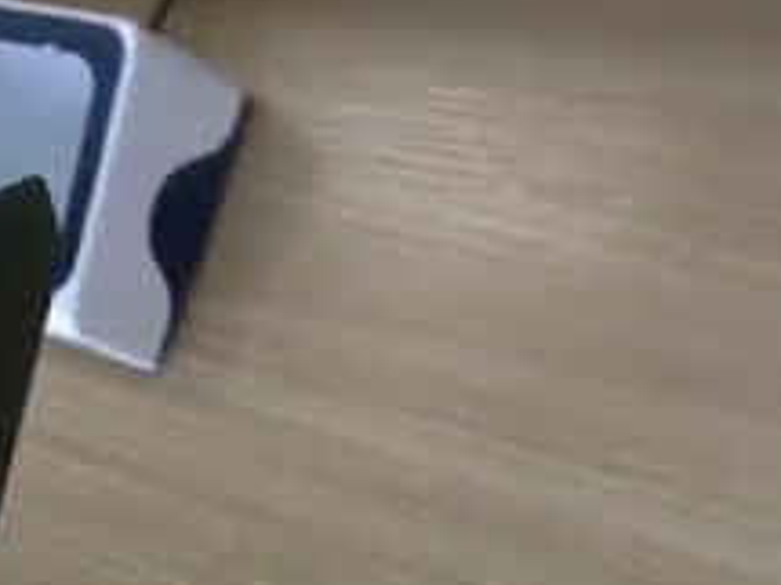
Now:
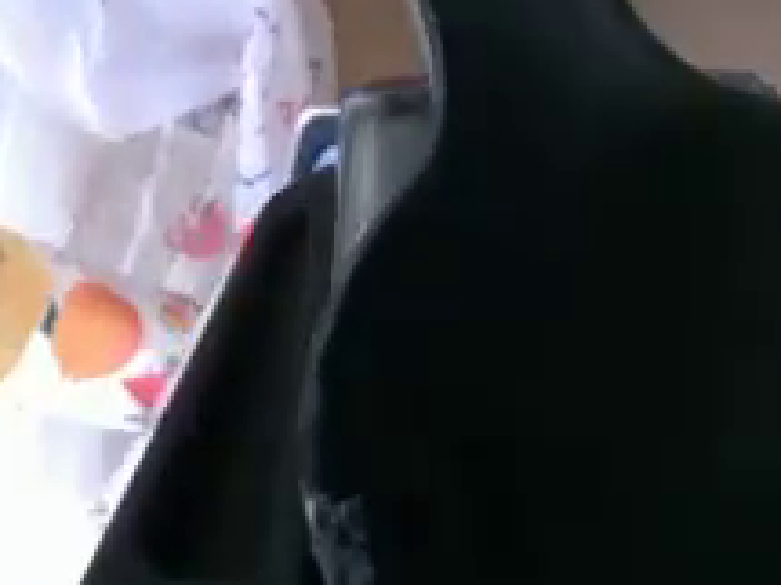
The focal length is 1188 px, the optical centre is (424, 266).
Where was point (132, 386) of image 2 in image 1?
out of view
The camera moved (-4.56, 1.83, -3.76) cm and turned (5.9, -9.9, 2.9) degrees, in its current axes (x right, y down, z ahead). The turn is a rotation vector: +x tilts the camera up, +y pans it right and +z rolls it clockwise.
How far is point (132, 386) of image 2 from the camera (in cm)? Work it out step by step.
In image 1: out of view, so can't triangulate
Depth ~ 49.5 cm
